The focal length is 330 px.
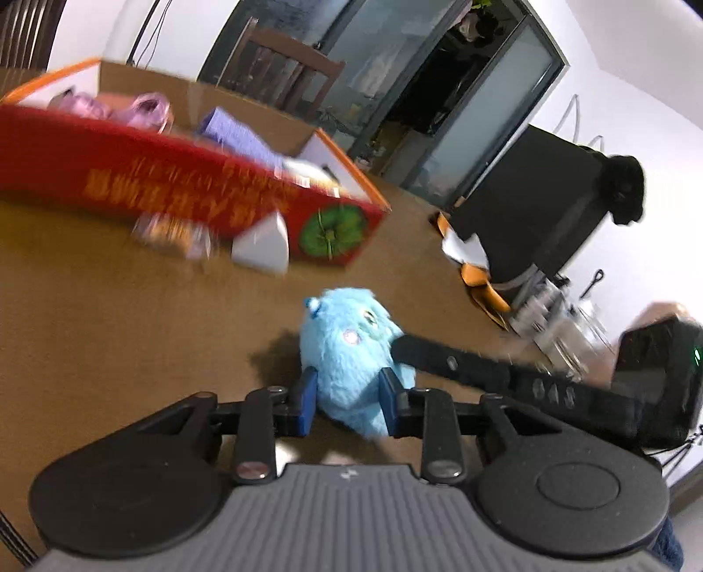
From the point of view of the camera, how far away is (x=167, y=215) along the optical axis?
0.662 feet

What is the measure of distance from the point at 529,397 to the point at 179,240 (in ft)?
0.739

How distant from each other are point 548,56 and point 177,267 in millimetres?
3185

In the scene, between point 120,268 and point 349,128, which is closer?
point 120,268

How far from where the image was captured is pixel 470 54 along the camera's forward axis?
8.066 ft

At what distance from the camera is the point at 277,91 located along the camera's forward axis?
45.03 inches

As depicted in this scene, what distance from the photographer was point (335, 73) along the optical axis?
0.997m

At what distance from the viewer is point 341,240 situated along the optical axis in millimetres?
279

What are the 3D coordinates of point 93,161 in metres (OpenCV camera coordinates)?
(-0.164, -0.085, 0.149)

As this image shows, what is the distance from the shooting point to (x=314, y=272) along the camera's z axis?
0.912 ft

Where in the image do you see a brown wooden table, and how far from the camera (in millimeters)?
(110, 317), 138 millimeters

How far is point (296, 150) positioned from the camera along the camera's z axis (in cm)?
42.4

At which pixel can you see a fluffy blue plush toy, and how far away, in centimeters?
[352, 352], 14.9 centimeters

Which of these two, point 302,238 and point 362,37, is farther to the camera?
point 362,37

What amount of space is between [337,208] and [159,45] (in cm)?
177.2

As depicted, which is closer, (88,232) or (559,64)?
(88,232)

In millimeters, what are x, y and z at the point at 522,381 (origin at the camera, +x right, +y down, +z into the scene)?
(83, 42, 140)

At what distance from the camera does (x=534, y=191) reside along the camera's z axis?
1.795 ft

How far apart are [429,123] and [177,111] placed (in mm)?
3365
